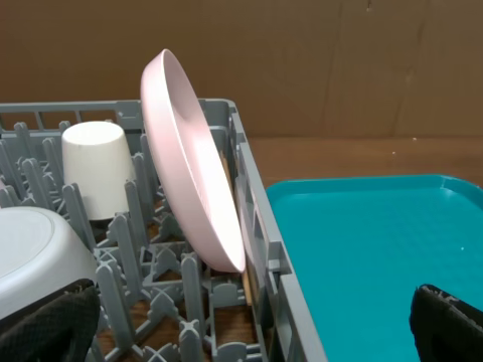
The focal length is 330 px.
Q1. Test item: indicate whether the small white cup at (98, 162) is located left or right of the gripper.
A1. left

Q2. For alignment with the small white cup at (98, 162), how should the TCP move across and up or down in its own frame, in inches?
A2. left 5.9 and down 1.9

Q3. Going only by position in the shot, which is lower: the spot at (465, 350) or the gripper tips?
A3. the spot at (465, 350)

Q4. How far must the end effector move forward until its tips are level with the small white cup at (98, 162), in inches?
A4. 8.5

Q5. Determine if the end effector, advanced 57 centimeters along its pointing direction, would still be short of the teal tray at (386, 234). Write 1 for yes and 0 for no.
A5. 0

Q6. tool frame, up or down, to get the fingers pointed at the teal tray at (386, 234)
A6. down

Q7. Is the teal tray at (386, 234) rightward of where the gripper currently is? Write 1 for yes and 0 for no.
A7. 1

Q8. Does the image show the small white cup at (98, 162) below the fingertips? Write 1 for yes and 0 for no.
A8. 0

